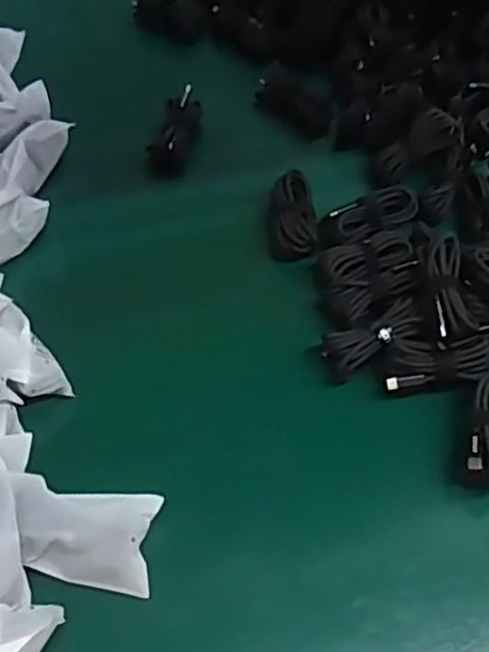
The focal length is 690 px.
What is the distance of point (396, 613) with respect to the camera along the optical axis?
0.40 metres

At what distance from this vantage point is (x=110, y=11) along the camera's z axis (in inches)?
29.35

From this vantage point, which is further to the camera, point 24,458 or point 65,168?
point 65,168

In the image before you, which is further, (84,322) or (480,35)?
(480,35)

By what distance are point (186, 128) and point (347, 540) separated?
38.1 centimetres

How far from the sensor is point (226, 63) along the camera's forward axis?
70.7 cm

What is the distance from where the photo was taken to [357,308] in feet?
1.63

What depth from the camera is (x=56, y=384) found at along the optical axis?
1.523 ft

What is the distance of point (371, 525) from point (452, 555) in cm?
5.1

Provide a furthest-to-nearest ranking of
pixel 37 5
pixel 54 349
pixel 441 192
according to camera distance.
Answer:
pixel 37 5 → pixel 441 192 → pixel 54 349

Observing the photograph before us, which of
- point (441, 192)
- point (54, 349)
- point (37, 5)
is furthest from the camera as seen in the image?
point (37, 5)

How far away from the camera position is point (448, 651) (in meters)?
0.38

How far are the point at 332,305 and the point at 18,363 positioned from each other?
0.740 feet

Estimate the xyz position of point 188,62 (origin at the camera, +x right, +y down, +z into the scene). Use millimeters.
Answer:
(-57, -265, 705)

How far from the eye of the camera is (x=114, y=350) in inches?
19.76

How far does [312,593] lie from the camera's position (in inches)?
16.08

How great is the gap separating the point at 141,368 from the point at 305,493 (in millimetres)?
147

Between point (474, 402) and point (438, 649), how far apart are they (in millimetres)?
156

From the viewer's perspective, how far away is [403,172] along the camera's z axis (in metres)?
0.60

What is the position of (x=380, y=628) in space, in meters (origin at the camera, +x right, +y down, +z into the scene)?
(0.079, 0.175, 0.393)

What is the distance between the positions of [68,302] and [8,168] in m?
0.12

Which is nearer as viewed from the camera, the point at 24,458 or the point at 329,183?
the point at 24,458

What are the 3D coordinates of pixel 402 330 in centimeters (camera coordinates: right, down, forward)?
(11.3, 0.3, 49.3)
